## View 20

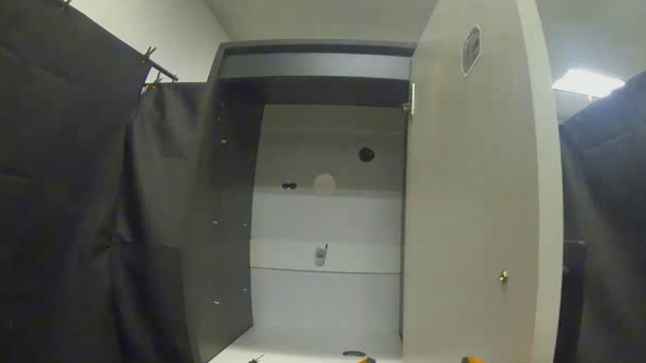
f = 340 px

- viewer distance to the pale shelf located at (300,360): 53 cm
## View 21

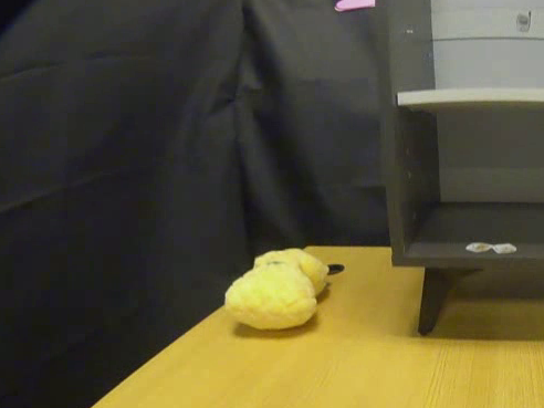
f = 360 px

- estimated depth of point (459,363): 31 cm
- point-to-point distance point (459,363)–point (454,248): 16 cm
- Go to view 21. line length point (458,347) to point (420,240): 16 cm
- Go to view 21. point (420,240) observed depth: 42 cm
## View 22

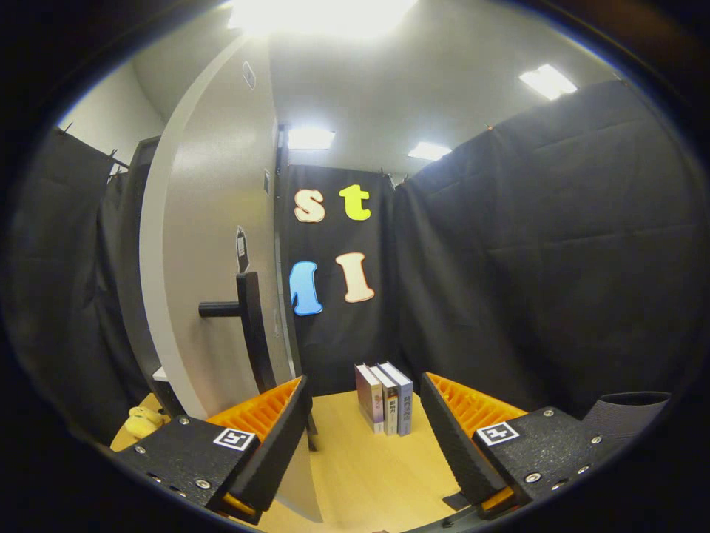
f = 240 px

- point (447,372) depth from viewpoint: 85 cm
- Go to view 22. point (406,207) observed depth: 116 cm
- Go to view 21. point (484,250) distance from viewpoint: 35 cm
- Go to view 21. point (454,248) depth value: 38 cm
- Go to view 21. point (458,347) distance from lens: 34 cm
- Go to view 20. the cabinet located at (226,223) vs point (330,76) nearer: Point (330,76)
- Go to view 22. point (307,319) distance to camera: 110 cm
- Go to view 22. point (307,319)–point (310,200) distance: 67 cm
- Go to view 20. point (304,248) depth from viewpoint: 77 cm
